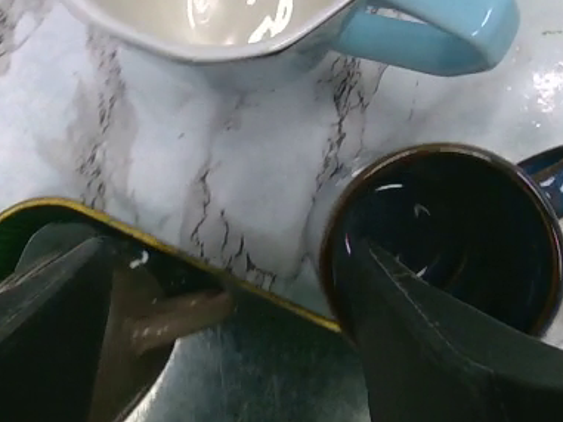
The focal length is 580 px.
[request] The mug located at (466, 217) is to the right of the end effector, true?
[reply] yes
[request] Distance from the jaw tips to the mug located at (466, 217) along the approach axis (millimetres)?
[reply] 20 millimeters
